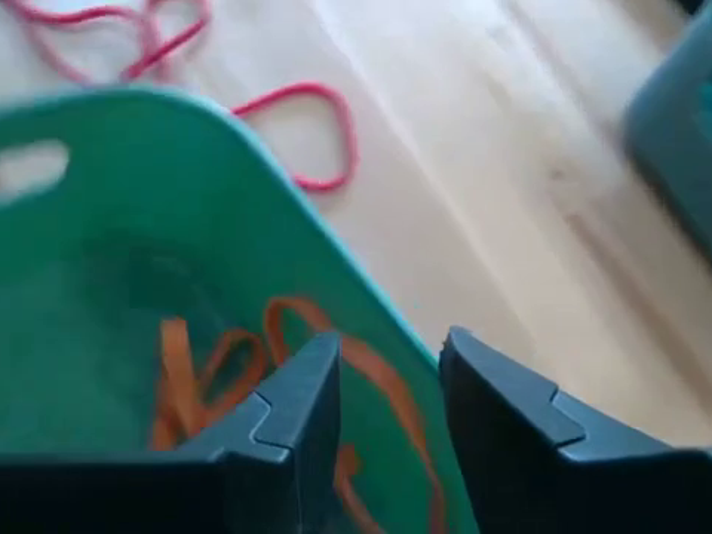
Input: At what distance from the camera does the teal-green basket at (92,282) appear in cm?
Output: 15.0
Input: Need depth of the spot at pixel (574,422) from the camera. (Unit: cm)
Output: 6.5
Input: how far away is the teal-green basket at (92,282) from the spot at pixel (11,432)
(Unit: cm)
Output: 4.7
